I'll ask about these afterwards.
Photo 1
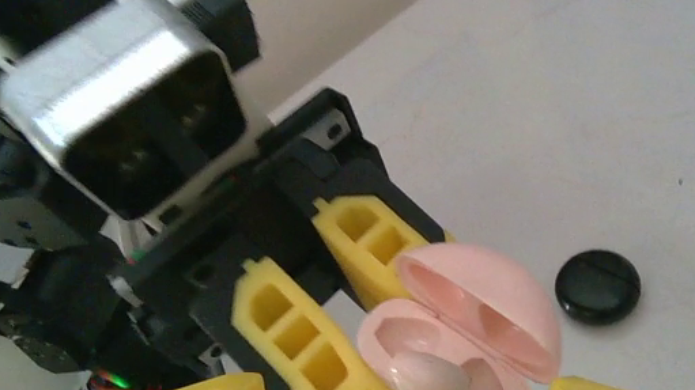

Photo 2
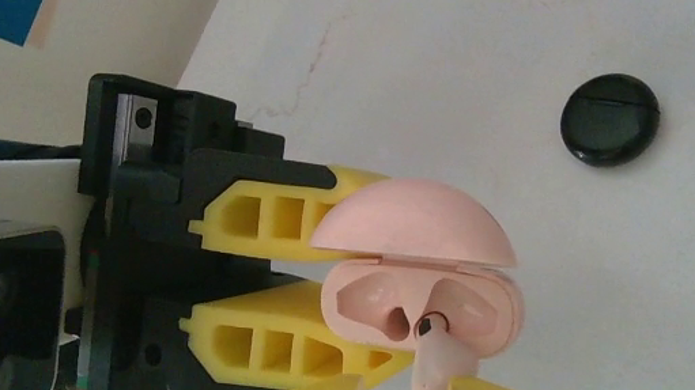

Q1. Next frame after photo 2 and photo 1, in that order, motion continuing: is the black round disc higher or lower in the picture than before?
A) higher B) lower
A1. B

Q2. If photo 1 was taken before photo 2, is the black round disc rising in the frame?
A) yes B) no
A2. A

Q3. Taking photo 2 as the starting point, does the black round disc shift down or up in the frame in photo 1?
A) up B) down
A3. B

